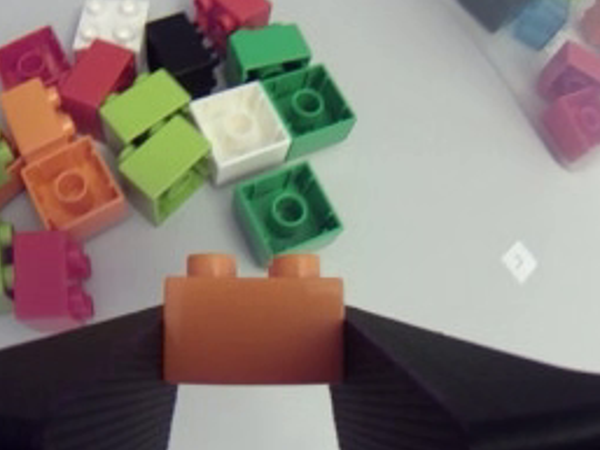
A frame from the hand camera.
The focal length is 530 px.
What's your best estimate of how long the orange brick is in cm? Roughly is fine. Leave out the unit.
3
